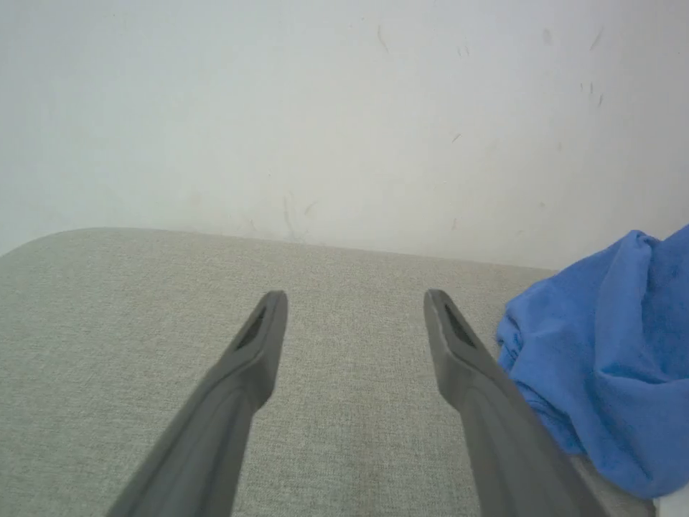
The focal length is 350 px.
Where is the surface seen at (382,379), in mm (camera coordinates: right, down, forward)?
(25, 82, 240)

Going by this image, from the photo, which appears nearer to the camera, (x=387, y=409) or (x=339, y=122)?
(x=387, y=409)

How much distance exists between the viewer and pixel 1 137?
1.703ft

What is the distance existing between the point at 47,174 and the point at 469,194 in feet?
2.090

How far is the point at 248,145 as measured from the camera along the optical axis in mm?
505

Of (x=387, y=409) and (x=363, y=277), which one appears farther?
(x=363, y=277)

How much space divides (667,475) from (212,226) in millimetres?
578

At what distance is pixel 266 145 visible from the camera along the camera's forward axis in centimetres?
50.4

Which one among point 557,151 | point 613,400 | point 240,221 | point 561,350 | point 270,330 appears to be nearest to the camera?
point 270,330

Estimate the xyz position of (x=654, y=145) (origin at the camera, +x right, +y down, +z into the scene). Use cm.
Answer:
(43.7, -15.9, 45.8)

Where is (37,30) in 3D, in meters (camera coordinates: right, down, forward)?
(-0.389, -0.288, 0.443)

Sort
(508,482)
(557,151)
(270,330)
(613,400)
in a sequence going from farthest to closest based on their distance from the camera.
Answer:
1. (557,151)
2. (613,400)
3. (270,330)
4. (508,482)

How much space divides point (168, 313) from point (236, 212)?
0.293m

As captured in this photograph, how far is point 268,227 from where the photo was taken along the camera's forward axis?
570 mm

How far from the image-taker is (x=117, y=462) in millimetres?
190

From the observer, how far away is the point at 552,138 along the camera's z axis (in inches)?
18.37

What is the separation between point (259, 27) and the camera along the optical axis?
0.429m

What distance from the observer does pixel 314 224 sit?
22.08 inches

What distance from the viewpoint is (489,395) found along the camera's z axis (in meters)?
0.069

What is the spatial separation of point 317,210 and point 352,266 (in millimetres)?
193

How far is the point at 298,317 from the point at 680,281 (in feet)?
0.877

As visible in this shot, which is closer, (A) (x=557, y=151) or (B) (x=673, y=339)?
(B) (x=673, y=339)

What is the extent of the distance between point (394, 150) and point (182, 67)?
295mm
